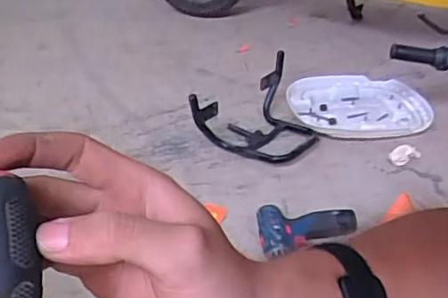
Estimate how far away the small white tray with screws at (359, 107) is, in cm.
152.5
